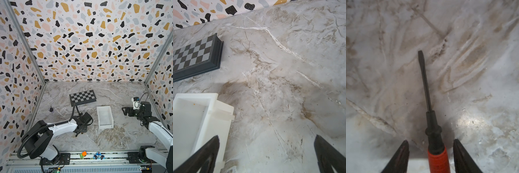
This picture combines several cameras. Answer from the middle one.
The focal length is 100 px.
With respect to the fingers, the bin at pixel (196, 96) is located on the left.
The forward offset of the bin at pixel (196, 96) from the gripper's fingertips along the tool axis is 11.3 cm.
